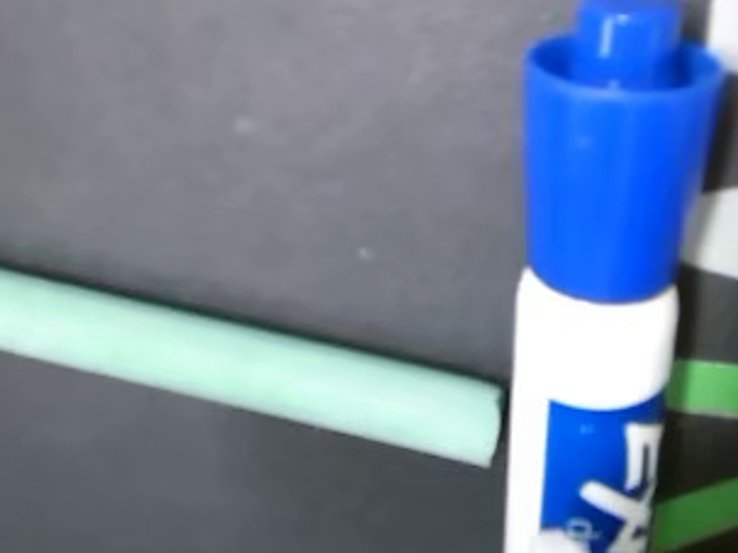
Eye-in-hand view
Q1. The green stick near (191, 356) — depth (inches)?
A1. Looks like 4.5 in.

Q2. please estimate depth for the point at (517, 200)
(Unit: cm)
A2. It's roughly 9.5 cm from the lens.

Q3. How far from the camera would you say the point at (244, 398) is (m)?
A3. It's about 0.112 m away.

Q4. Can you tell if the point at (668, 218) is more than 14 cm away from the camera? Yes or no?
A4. No

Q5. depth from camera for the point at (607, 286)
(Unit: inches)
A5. About 3.1 in from the camera.

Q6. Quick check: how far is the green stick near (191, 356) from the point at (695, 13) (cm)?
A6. Just about 7.4 cm.

